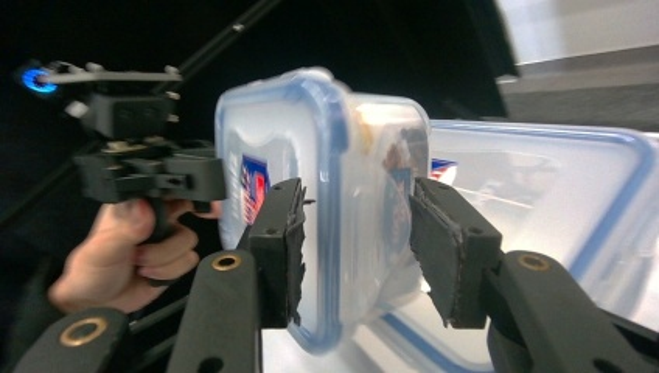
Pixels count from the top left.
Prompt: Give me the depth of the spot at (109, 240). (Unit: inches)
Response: approximately 9.2 inches

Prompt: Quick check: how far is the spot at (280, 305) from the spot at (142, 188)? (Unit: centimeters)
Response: approximately 16.3 centimeters

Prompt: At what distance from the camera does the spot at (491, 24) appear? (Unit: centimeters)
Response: approximately 151.6 centimeters

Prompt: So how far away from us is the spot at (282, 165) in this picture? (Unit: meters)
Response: approximately 0.129 meters

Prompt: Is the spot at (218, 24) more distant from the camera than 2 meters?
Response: no

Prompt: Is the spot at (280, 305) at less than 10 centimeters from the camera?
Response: yes

